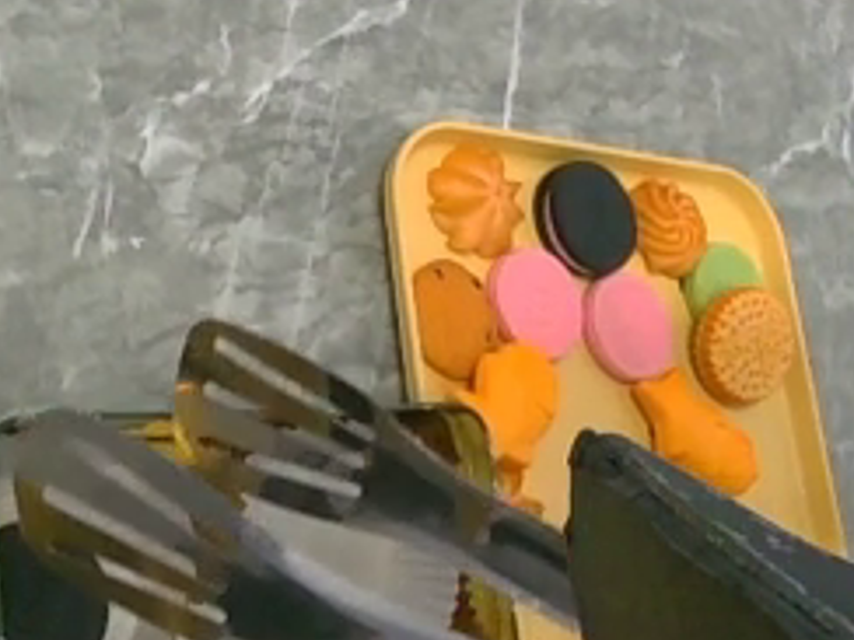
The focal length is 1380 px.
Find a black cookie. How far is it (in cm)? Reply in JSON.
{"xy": [586, 215], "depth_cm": 54.0}
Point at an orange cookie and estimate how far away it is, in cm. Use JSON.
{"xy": [740, 344], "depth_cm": 56.2}
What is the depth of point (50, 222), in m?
0.428
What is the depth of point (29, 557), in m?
0.376
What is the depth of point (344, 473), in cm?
27.5
